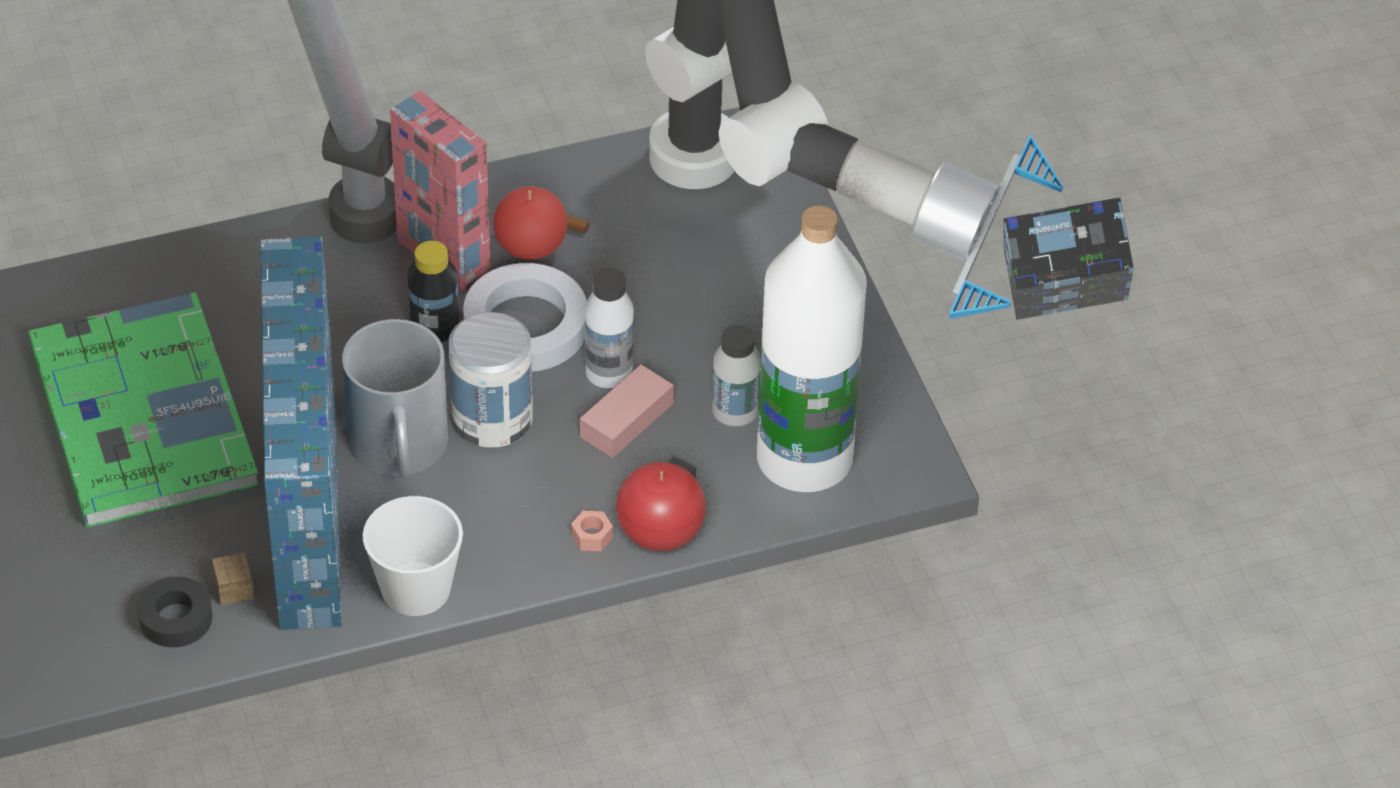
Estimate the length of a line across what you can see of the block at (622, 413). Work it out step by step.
Physical size ≈ 9.3 cm
Edges: (590, 443), (662, 378)
Size in pixels = sqrt((662 - 590)^2 + (443 - 378)^2) = 97 px
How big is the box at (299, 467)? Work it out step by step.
Physical size ≈ 34.2 cm
Edges: (292, 238), (305, 627)
Size in pixels = sqrt((305 - 292)^2 + (627 - 238)^2) = 389 px
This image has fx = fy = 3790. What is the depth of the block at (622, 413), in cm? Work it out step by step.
Distance = focal length * physical size / size in pixels = 3790 * 9.3 / 97 = 363.4 cm
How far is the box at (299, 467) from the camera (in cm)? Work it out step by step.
Distance = focal length * physical size / size in pixels = 3790 * 34.2 / 389 = 333.2 cm
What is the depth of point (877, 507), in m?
3.423
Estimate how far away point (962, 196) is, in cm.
329.5
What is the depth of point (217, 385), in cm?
348.0
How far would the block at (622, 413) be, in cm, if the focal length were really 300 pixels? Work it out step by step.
Distance = focal length * physical size / size in pixels = 300 * 9.3 / 97 = 28.8 cm
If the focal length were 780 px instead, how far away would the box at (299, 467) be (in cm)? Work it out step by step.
Distance = focal length * physical size / size in pixels = 780 * 34.2 / 389 = 68.6 cm
